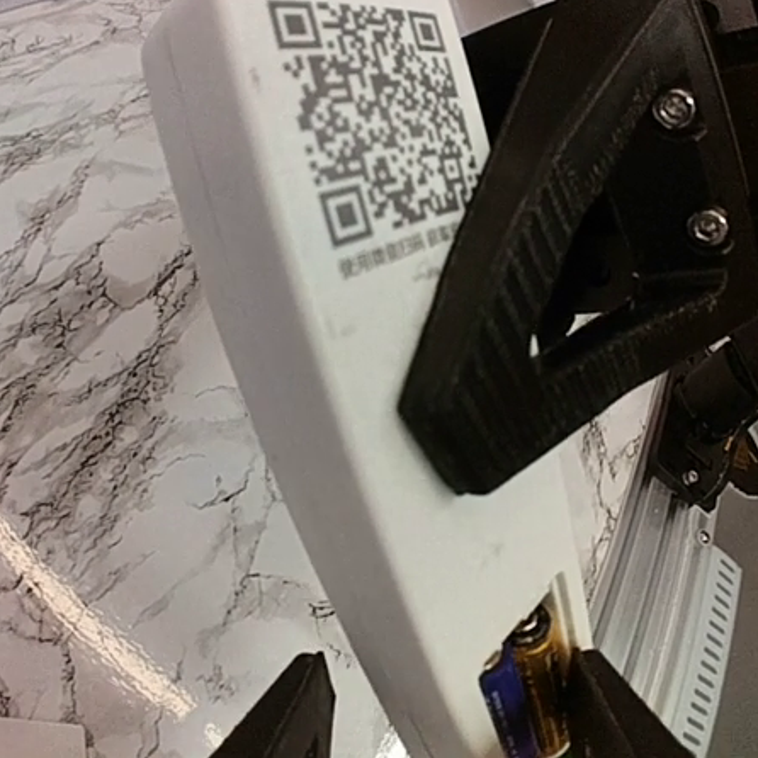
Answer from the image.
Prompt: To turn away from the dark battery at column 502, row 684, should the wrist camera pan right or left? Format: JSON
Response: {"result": "left"}

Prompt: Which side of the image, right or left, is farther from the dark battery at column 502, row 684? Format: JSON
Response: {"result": "left"}

